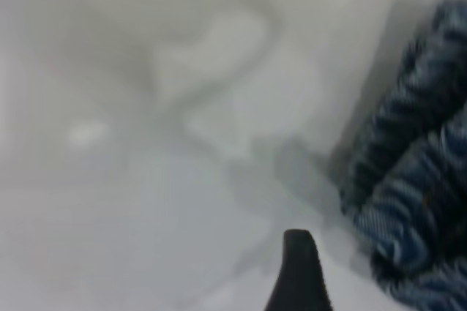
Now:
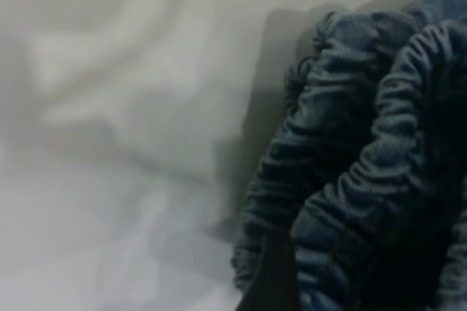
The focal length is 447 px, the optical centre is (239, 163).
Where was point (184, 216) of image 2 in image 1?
[307, 146]
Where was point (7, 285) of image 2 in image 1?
[181, 161]
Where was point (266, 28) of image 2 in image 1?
[396, 9]
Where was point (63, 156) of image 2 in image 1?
[233, 77]
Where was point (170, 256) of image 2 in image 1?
[291, 176]
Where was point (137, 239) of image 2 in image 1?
[270, 155]
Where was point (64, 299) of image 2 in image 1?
[213, 184]
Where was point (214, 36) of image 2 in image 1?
[354, 9]
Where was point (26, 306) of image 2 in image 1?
[189, 181]
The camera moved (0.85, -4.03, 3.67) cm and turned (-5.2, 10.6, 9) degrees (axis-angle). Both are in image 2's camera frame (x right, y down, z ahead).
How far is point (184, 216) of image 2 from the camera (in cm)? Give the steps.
Match in image 1: (307, 146)
Lens distortion: small
Without the rotation = (307, 146) rotated by (5.2, -10.6, -9) degrees = (218, 102)
Parallax in y = 102 - 216 = -114 px
Pixels from centre = 102 - 163 = -61 px
Depth = (focal length * move down - pixels from centre * move ahead) / parallax = (447 * (-4.03) - (-61) * 3.67) / (-114) = (-1801.41 - (-223.87)) / (-114) = -1577.54 / (-114) = 13.8 cm
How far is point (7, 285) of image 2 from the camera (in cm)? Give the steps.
Match in image 1: (181, 161)
Lens distortion: small
Without the rotation = (181, 161) rotated by (5.2, -10.6, -9) degrees = (91, 136)
Parallax in y = 136 - 285 = -149 px
Pixels from centre = 136 - 163 = -27 px
Depth = (focal length * move down - pixels from centre * move ahead) / parallax = (447 * (-4.03) - (-27) * 3.67) / (-149) = (-1801.41 - (-99.09)) / (-149) = -1702.32 / (-149) = 11.4 cm
